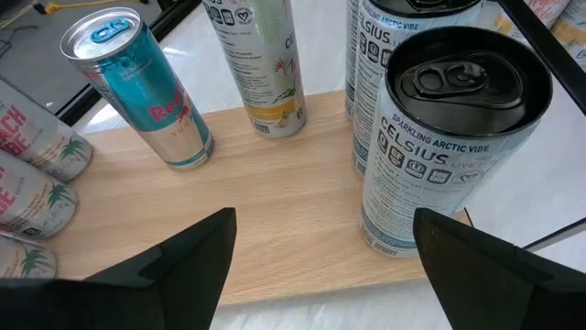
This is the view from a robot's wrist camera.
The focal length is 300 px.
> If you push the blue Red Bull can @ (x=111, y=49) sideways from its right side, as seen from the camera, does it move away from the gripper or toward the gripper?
Away from the gripper
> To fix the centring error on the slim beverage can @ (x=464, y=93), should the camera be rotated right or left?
Right
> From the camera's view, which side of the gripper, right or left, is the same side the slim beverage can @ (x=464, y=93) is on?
Right
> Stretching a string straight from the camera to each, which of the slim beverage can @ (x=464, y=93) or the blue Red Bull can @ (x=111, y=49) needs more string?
The blue Red Bull can
